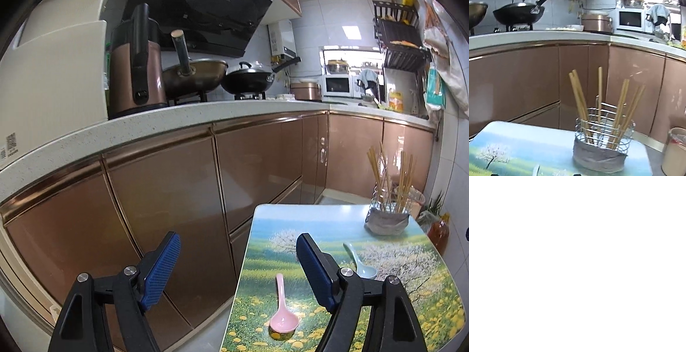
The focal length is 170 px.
Comparing how far the surface at (473,111) and the surface at (568,35) are from the camera, the farther is the surface at (568,35).
From the look of it, the cream bin at (681,152) is 89.5 cm from the camera.
The straight-line distance between the cream bin at (681,152) and the surface at (564,60) is 88.6 cm.
The range from the camera to the surface at (519,166) is 40.8 cm.
Of the surface at (653,88) and the surface at (661,175), the camera is closer to the surface at (661,175).
